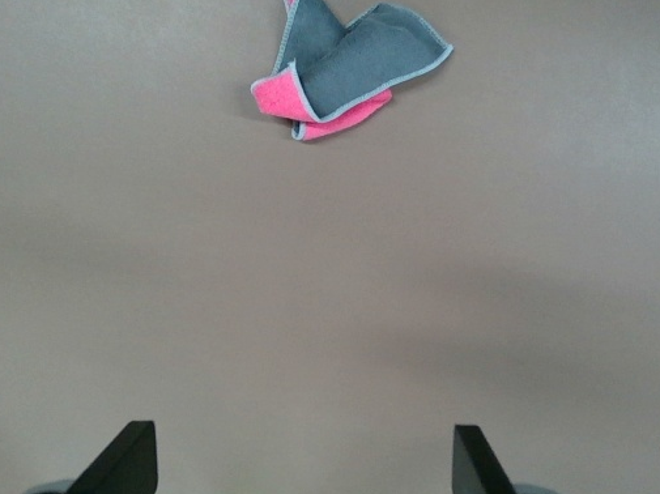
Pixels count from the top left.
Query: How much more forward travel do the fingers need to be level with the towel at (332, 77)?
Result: about 34.3 centimetres
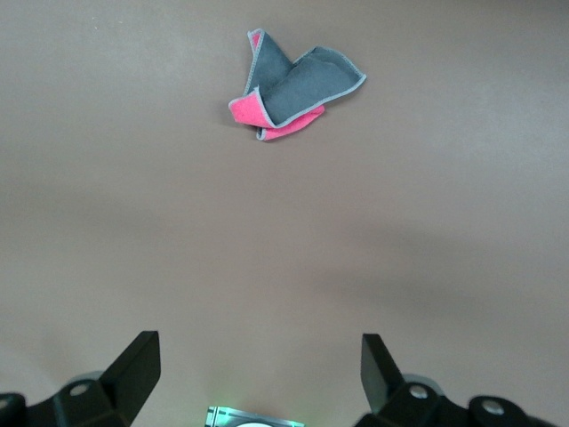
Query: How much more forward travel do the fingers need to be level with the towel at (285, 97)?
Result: about 34.3 centimetres
